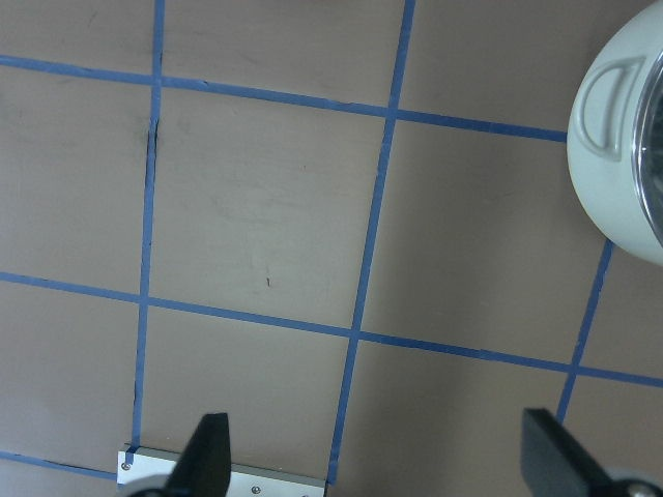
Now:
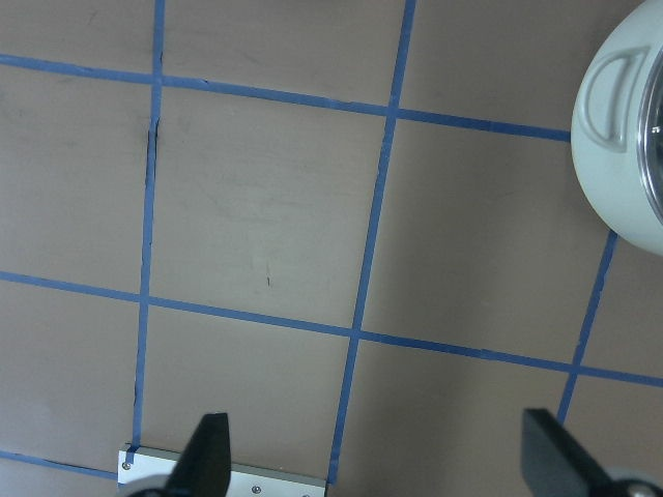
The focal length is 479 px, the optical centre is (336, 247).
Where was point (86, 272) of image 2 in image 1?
[85, 273]
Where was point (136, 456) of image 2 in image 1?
[135, 456]
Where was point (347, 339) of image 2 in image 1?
[346, 339]
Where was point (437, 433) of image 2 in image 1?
[436, 433]
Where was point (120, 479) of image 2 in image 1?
[119, 480]
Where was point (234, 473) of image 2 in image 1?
[234, 474]
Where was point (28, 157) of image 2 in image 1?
[27, 158]
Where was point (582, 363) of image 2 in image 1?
[581, 364]
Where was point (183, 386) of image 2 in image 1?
[183, 387]
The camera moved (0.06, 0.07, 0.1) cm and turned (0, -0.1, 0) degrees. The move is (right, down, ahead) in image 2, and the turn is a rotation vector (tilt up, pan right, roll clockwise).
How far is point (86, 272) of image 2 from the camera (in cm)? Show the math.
Match in image 1: (85, 273)
Lens distortion: small
Without the rotation = (85, 273) rotated by (0, 0.1, 0) degrees = (86, 273)
Parallax in y = 273 - 272 = 1 px, too small to triangulate
Depth ≈ 53.2 cm
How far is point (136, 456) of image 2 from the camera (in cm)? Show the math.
Match in image 1: (135, 456)
Lens distortion: small
Without the rotation = (135, 456) rotated by (0, 0.1, 0) degrees = (136, 456)
Parallax in x = 136 - 136 = 0 px, too small to triangulate
Depth ≈ 56.6 cm
